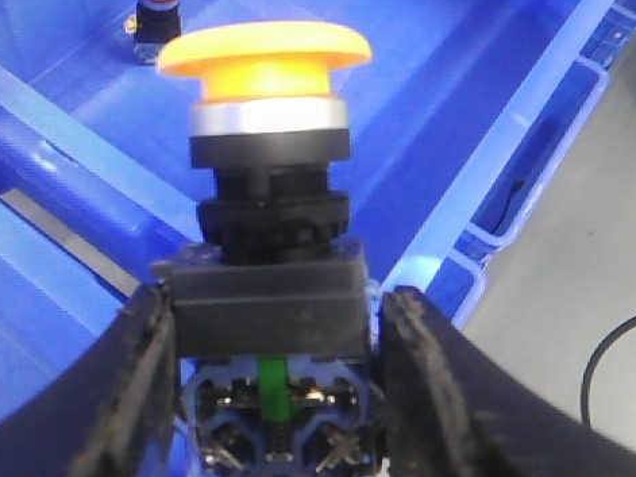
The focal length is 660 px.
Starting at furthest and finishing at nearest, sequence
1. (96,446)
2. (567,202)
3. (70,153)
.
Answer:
1. (567,202)
2. (70,153)
3. (96,446)

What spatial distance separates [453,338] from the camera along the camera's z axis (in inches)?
3.94

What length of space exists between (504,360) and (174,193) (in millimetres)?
1164

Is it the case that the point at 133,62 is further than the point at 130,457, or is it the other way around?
the point at 133,62

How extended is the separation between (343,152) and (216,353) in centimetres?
4.1

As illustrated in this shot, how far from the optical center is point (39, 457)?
67 mm

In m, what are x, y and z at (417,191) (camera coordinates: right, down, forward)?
(0.074, -0.035, 0.493)

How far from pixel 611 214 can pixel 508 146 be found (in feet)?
4.345

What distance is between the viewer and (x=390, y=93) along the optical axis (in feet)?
1.743

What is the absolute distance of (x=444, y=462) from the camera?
87 mm

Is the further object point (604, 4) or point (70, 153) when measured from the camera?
point (604, 4)

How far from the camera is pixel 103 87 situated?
48.1 centimetres

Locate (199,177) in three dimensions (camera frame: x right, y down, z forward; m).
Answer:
(-0.084, -0.043, 0.464)

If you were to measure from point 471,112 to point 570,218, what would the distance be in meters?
1.067

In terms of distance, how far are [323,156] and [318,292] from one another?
0.023 m

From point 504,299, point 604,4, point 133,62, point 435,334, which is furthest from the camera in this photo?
point 504,299

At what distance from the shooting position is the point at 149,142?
46.8 centimetres

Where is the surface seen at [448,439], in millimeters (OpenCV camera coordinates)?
(16, 24, 84)

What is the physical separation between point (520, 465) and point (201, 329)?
58mm

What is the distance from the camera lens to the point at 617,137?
1644 mm

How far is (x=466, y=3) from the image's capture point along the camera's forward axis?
590mm

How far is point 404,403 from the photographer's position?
0.103m

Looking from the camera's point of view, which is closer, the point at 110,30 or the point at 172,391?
the point at 172,391
